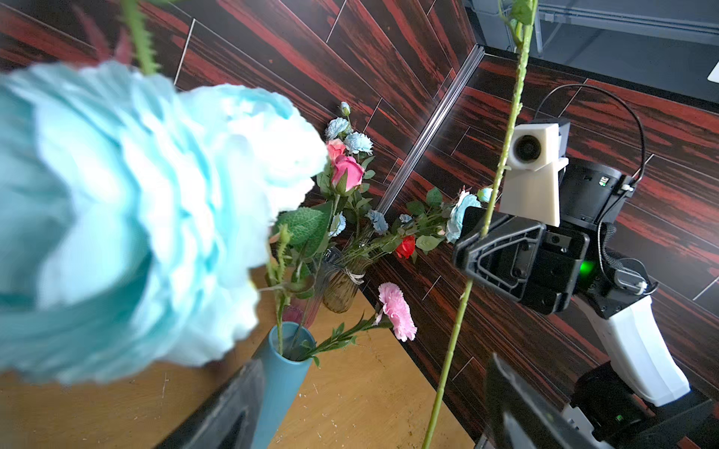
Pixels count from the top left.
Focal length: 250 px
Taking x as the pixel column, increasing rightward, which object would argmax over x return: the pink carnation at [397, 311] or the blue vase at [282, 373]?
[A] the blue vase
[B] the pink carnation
B
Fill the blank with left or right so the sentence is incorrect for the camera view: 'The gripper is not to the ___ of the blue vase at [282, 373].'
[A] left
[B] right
B
